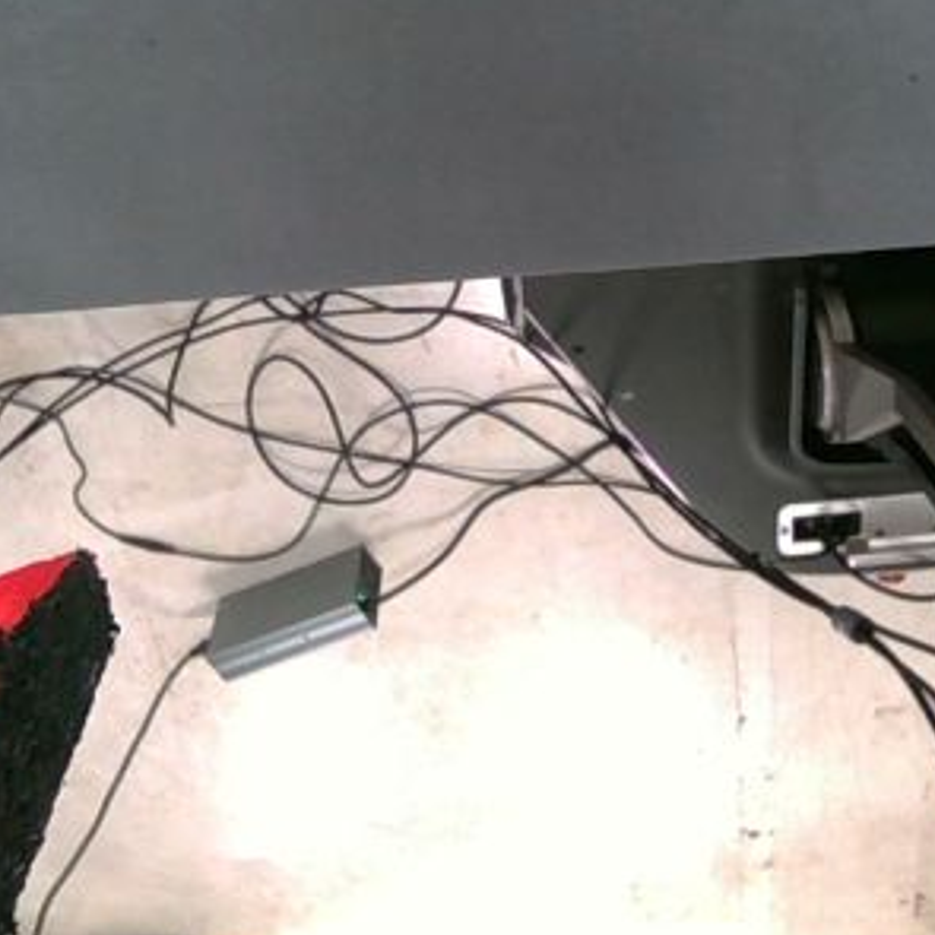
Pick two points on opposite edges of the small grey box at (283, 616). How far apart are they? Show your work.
Actual size: about 21.2 cm
Opposite edges: (212, 642), (379, 582)
Size in the image = sqrt((379 - 212)^2 + (642 - 582)^2) = 177 px
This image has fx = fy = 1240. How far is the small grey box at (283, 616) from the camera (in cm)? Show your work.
Depth = focal length * actual size / size in the image = 1240 * 21.2 / 177 = 148.5 cm
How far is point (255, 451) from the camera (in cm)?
139.3
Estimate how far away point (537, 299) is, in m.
0.948
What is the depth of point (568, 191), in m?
0.267
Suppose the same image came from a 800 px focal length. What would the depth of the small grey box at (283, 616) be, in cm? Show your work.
Depth = focal length * actual size / size in the image = 800 * 21.2 / 177 = 95.8 cm
